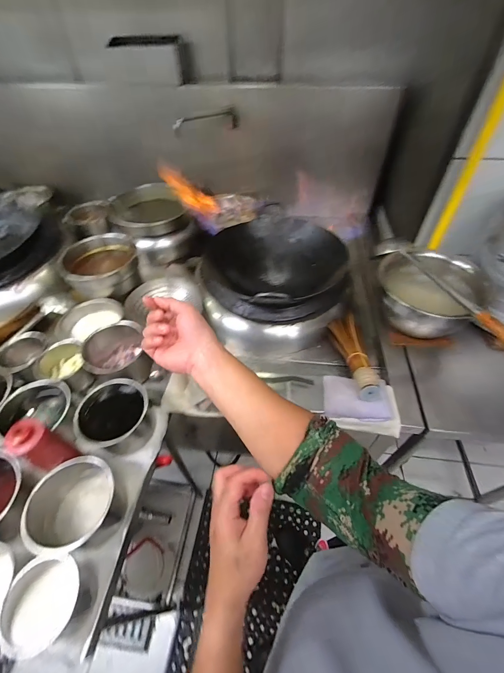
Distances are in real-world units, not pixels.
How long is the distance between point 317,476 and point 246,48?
1530mm

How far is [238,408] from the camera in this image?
0.36 metres

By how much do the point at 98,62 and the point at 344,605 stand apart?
2.15m

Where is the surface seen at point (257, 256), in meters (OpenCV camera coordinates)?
(0.019, -0.272, 1.007)

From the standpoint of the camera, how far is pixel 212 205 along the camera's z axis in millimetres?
1042

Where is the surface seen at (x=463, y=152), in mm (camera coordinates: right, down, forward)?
(578, -502, 811)

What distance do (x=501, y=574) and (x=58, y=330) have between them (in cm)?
96.6

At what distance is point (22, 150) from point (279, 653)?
7.539 ft

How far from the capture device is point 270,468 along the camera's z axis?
347 millimetres

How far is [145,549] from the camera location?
116.3 centimetres

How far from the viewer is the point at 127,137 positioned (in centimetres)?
168.7

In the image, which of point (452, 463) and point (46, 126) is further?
point (46, 126)

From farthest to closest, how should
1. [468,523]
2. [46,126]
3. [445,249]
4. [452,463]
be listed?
[46,126] → [452,463] → [445,249] → [468,523]

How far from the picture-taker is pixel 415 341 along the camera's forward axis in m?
0.85

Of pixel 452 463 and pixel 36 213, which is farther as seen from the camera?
pixel 452 463

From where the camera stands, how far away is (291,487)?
0.33 meters

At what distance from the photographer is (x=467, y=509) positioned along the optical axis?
0.759ft

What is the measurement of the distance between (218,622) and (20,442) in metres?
0.46

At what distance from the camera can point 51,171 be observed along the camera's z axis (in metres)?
1.75

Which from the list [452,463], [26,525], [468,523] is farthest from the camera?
[452,463]

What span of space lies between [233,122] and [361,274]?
2.598ft

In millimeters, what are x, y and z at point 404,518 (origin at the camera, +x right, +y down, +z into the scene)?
(128, 152, 248)

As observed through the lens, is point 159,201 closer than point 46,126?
Yes
